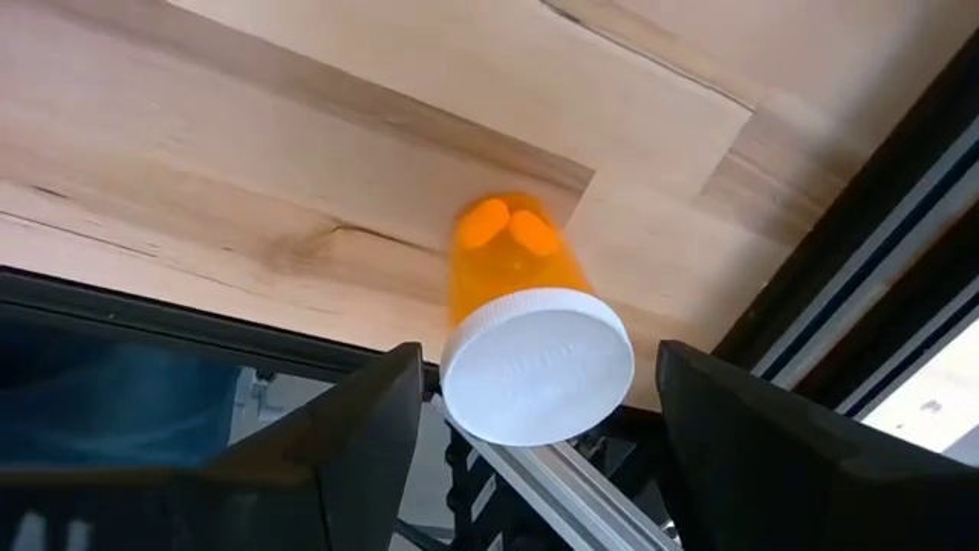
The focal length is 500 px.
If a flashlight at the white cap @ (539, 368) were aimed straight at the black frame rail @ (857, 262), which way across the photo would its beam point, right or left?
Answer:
right
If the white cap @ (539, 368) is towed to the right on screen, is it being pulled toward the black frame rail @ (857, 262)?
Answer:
yes
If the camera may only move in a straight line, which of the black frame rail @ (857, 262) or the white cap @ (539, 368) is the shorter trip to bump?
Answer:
the white cap
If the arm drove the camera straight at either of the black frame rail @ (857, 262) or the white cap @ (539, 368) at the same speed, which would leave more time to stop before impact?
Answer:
the black frame rail
